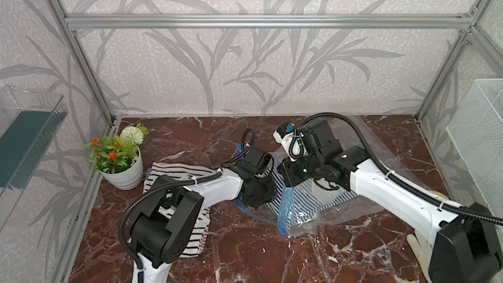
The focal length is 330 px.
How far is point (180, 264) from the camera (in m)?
0.886
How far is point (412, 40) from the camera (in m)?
1.038
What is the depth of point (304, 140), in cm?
70.1
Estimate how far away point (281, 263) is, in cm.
88.6
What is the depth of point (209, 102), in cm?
122.6
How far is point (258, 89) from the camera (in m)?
1.187
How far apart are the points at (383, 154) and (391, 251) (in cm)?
33.9
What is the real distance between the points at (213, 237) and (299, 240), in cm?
24.5
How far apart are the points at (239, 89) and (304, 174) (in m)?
0.536
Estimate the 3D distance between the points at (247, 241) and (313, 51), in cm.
63.4
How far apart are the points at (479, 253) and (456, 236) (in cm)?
7.7
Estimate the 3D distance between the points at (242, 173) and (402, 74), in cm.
73.9
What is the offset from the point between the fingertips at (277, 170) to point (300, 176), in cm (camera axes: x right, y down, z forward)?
4.7, 0.7, -10.6
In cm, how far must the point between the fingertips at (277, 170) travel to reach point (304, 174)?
13.4
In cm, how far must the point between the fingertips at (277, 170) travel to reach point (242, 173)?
14.7
